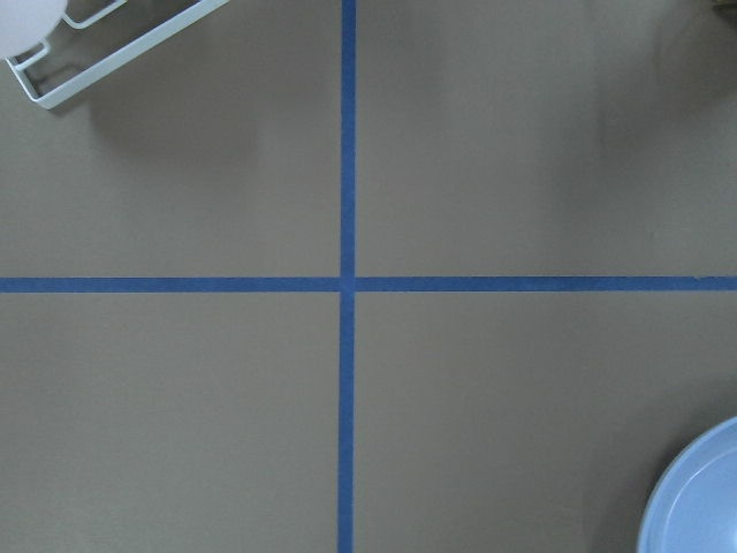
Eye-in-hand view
[INFO] the surface at x=620, y=346 range from camera: 36 cm
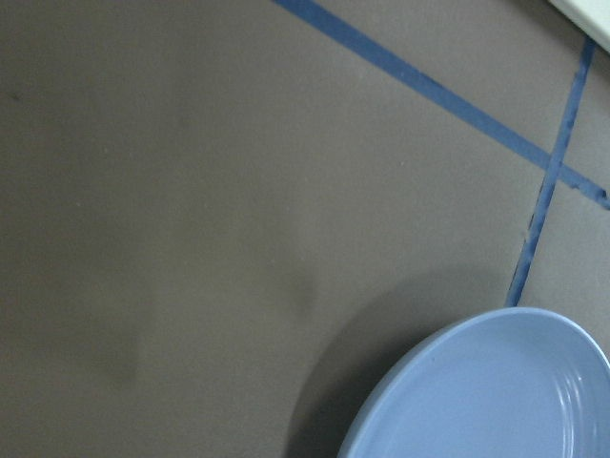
[INFO] the surface at x=260, y=300 range from camera: 19 cm
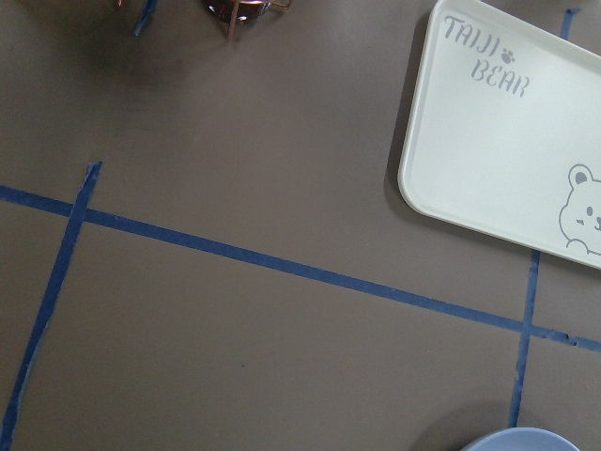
[INFO] the surface at x=258, y=162 range from camera: 36 cm
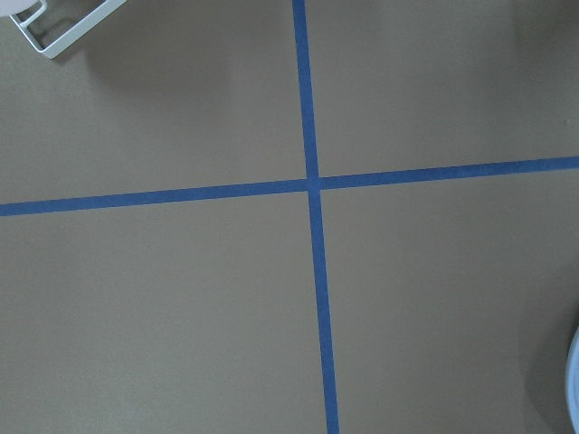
[INFO] the surface at x=456, y=343 range from camera: 34 cm
